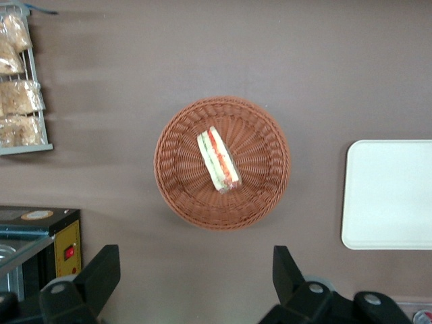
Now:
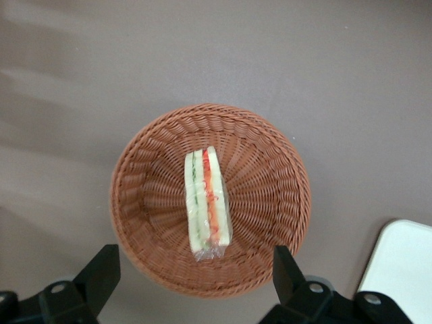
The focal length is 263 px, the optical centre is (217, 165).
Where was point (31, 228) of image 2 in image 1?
[108, 218]
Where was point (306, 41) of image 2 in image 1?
[255, 38]
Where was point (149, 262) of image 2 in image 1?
[193, 215]
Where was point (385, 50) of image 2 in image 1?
[310, 28]
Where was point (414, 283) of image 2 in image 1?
[382, 183]
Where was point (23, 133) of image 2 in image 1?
[86, 155]
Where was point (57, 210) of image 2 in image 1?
[121, 201]
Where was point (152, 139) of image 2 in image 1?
[173, 132]
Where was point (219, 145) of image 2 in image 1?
[217, 125]
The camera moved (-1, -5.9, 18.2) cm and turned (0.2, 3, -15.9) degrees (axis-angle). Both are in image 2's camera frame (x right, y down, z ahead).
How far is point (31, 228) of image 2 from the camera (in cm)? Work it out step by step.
Match in image 1: (108, 218)
Lens distortion: small
Corrected for the turn = (108, 218) rotated by (-0.2, -3, 15.9) degrees = (81, 186)
Shift in x = 81 - 31 = 50 px
Pixels from centre = 81 - 217 = -136 px
Depth = (focal length * move right - pixels from centre * move ahead) / shift = (263 * (-1) - (-136) * 18.2) / 50 = (-263 - (-2475.2)) / 50 = 2212.2 / 50 = 44.2 cm
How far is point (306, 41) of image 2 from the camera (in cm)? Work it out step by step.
Match in image 1: (255, 38)
Lens distortion: small
Corrected for the turn = (255, 38) rotated by (-0.2, -3, 15.9) degrees = (274, 54)
Shift in x = 274 - 306 = -32 px
Pixels from centre = 274 - 217 = 57 px
Depth = (focal length * move right - pixels from centre * move ahead) / shift = (263 * (-1) - 57 * 18.2) / (-32) = (-263 - 1037.4) / (-32) = -1300.4 / (-32) = 40.6 cm
